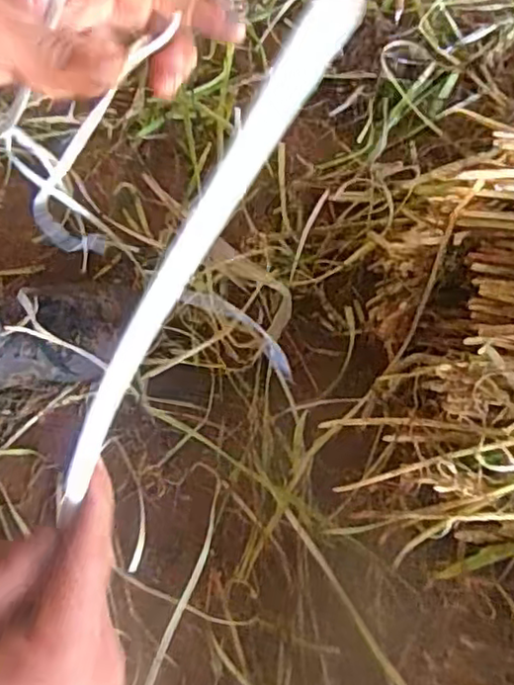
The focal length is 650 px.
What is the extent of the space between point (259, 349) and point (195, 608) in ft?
0.77

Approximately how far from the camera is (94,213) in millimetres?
648

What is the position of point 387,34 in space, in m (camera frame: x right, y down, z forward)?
(0.144, -0.339, 0.711)

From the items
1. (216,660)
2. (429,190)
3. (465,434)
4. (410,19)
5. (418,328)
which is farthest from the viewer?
(410,19)

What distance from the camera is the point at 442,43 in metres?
0.71

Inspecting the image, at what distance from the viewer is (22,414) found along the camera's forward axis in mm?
599

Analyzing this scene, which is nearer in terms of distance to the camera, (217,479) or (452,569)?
(452,569)

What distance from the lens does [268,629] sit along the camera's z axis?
1.811ft

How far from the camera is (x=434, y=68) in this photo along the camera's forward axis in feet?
2.30

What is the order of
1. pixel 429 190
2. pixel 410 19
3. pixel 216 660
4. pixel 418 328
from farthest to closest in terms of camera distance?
pixel 410 19 > pixel 429 190 > pixel 216 660 > pixel 418 328

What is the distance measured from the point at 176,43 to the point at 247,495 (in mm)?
410

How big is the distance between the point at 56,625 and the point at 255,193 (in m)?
0.51

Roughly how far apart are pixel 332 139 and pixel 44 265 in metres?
0.33

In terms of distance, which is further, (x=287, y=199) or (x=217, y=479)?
(x=287, y=199)

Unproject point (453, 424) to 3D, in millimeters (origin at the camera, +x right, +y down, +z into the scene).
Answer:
(127, 53, 432)

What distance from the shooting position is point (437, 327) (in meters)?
0.49

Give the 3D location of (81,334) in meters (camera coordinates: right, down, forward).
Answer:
(-0.155, -0.007, 0.568)

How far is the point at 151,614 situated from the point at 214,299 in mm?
284

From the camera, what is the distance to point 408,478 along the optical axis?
1.458 feet

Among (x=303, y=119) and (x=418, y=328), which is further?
(x=303, y=119)

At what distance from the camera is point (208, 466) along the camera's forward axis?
23.27 inches

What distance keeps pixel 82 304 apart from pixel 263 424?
19.9 cm

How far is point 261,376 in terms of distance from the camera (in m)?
0.61
